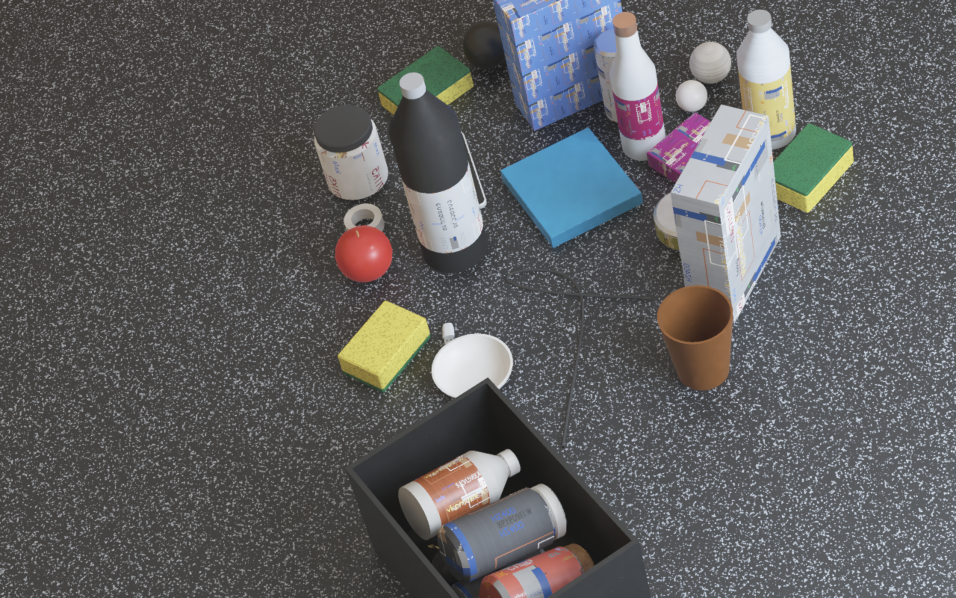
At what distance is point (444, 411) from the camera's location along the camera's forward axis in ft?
8.94

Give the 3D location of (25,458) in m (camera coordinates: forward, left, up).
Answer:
(3.002, 0.578, -0.204)

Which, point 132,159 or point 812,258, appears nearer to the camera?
point 812,258

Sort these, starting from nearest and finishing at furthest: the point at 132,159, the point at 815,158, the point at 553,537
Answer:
the point at 553,537, the point at 815,158, the point at 132,159

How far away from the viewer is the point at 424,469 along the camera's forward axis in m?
2.77

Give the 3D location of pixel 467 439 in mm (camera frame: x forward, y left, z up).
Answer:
(2781, 13, -166)

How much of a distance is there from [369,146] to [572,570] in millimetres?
763

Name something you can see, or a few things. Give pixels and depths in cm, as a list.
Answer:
- jar (501, 532): 262.5 cm

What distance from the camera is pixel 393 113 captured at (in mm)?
3286

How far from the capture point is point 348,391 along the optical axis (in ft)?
9.79

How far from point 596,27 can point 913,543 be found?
0.85 meters

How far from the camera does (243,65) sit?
3.41 m

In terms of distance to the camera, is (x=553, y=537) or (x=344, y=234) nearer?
(x=553, y=537)

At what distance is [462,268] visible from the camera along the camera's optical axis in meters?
3.08

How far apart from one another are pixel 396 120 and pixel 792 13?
0.68 metres

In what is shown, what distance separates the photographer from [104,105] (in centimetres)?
340.2

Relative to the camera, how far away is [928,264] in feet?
9.71

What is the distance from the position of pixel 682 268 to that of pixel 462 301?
12.11 inches
